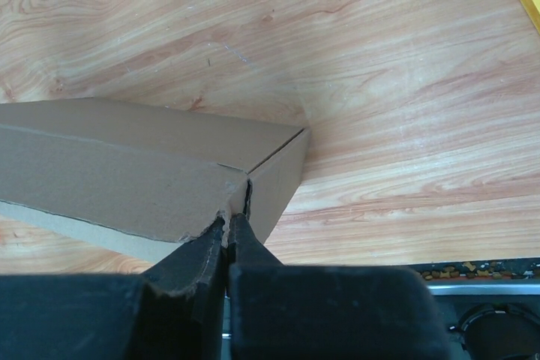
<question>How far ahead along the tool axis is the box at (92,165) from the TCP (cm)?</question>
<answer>4 centimeters more.</answer>
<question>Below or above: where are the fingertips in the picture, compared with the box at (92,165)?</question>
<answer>The fingertips appear below the box at (92,165) in the picture.</answer>
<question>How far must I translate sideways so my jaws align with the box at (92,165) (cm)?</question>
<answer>My estimate is 8 centimeters left.</answer>
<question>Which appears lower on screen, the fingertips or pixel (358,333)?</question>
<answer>In the image, pixel (358,333) appears lower than the fingertips.</answer>
